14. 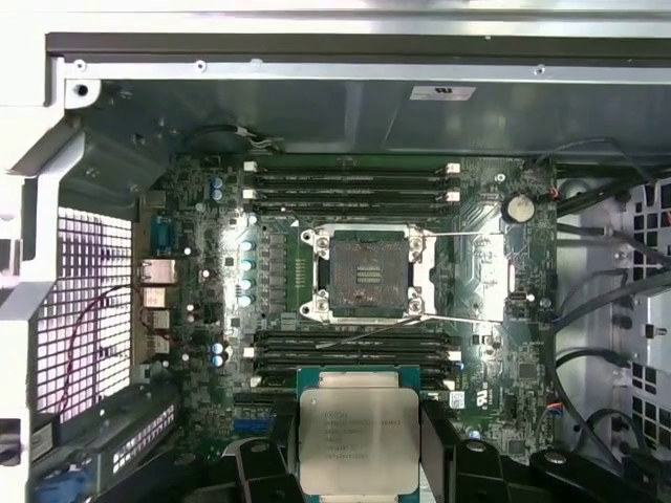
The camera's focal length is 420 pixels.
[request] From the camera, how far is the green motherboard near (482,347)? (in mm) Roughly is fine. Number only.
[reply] 315
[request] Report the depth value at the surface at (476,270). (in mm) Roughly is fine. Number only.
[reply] 315
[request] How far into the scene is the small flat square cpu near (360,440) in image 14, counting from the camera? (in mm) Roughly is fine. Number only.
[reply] 149
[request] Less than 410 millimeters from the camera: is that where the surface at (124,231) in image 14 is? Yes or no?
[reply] yes
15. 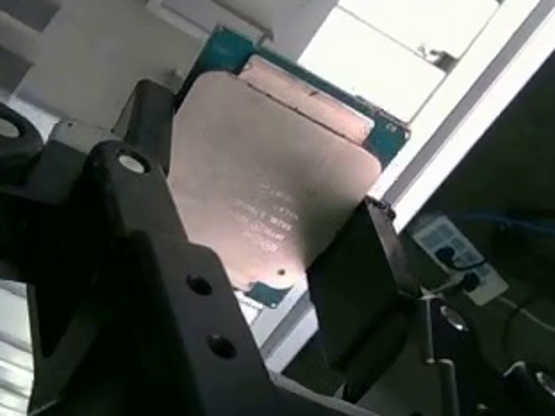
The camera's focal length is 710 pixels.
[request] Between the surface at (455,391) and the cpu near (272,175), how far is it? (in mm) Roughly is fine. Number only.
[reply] 63
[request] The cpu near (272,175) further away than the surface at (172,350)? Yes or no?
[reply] yes
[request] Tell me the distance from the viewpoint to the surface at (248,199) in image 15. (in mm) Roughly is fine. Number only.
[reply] 150
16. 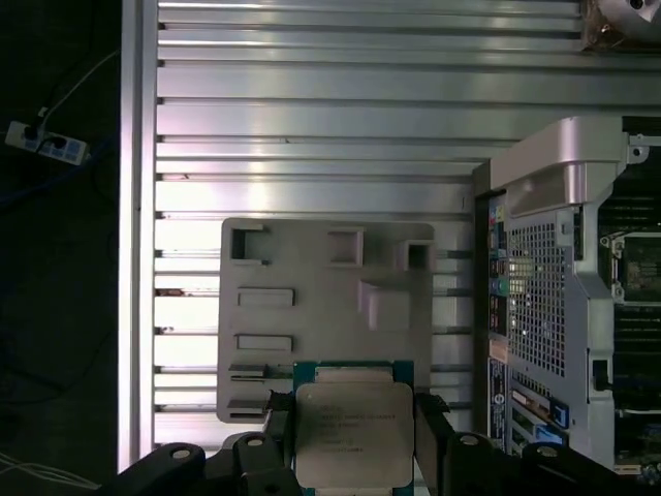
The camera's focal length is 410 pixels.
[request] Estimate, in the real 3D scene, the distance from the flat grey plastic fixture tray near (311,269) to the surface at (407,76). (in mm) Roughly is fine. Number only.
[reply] 227
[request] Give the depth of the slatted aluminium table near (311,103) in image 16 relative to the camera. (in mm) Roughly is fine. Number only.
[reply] 429
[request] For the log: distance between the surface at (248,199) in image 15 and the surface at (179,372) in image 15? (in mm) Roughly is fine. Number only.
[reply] 79
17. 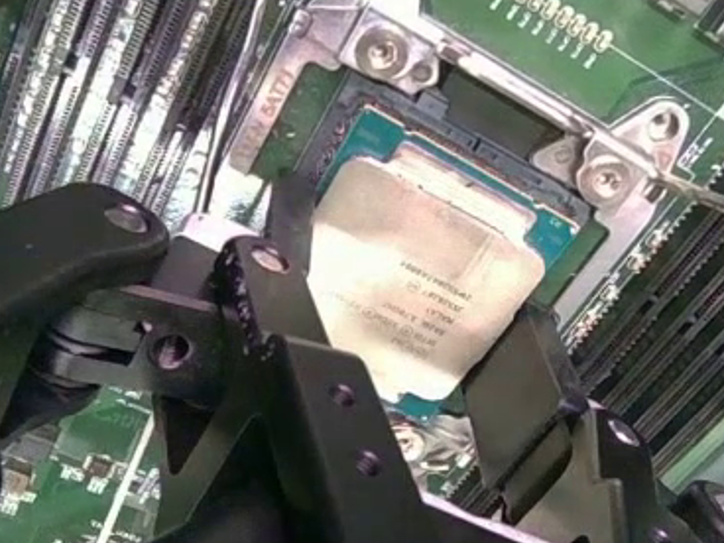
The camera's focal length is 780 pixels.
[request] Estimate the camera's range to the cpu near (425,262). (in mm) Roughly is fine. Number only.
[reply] 145
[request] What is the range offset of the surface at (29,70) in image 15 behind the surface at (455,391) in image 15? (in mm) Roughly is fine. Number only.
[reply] 227
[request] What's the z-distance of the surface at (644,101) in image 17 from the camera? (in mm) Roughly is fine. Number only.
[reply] 142
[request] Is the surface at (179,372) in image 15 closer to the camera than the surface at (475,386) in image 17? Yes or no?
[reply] yes
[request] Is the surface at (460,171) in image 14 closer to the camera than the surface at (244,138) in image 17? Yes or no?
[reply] no
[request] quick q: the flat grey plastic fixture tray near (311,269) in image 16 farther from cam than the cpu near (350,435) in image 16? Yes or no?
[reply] yes
